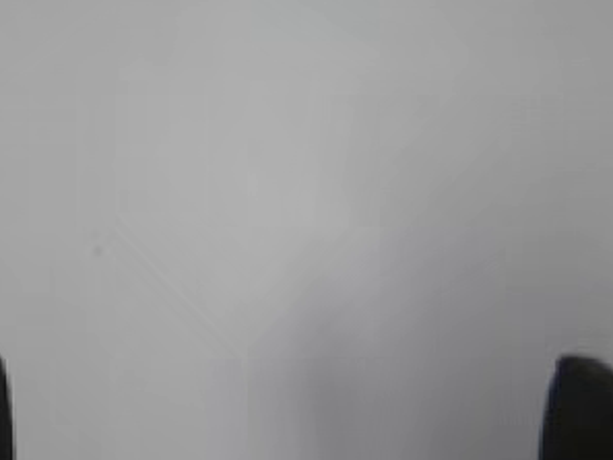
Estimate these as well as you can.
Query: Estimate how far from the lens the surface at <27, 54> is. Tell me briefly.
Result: From where the picture was taken, the surface at <27, 54> is about 35.7 cm away.
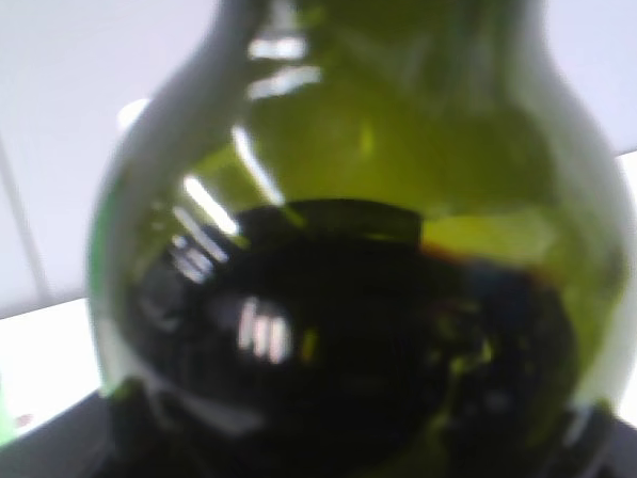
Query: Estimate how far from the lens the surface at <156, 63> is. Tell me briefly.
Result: From where the picture was taken, the surface at <156, 63> is about 36.0 cm away.
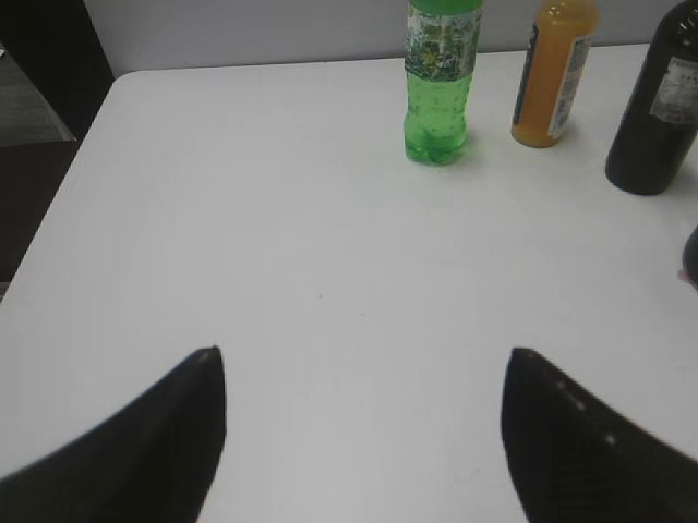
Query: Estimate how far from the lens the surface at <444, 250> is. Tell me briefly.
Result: From where the picture was taken, the surface at <444, 250> is about 45.8 cm away.
